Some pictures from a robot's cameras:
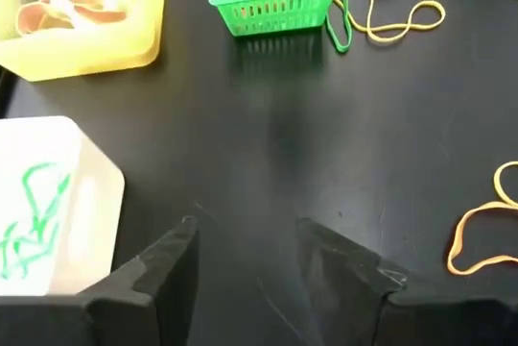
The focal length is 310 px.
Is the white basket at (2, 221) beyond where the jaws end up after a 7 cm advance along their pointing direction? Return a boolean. True
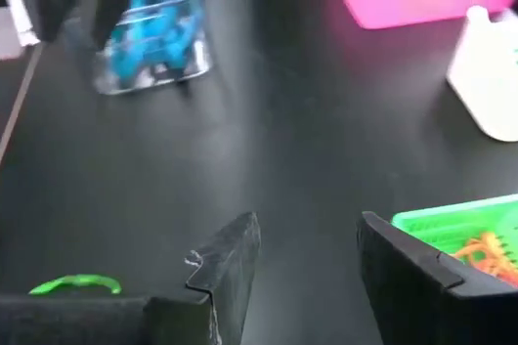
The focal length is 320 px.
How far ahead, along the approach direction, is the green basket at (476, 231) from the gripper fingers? 13.5 cm.
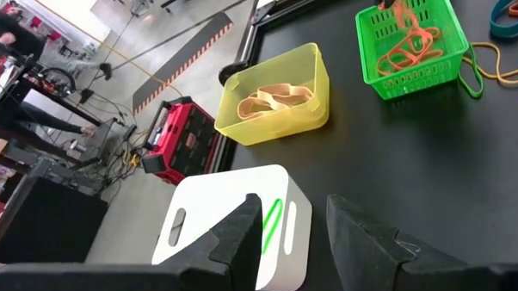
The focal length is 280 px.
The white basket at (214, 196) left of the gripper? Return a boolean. True
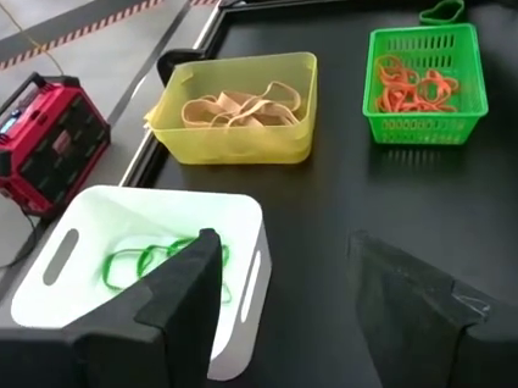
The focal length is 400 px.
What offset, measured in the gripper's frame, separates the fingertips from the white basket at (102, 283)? Left by 16.2 cm, down by 18.4 cm, forward by 24.4 cm.
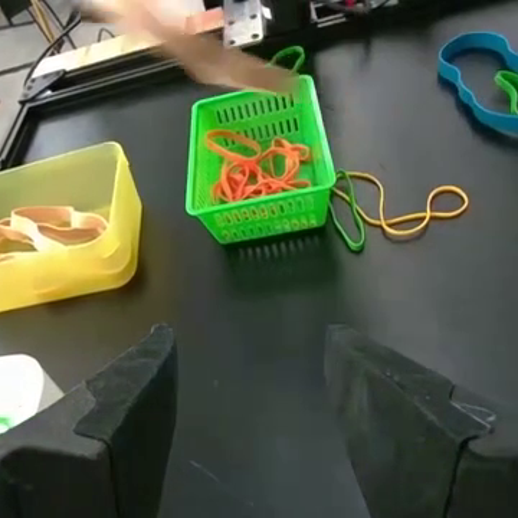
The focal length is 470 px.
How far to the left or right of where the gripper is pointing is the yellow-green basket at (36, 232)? Left by 17.4 cm.
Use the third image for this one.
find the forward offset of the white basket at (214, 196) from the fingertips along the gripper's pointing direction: 28.0 cm.
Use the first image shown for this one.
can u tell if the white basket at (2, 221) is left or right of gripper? Left.
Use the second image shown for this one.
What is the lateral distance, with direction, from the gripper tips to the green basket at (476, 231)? Right by 15.2 cm.
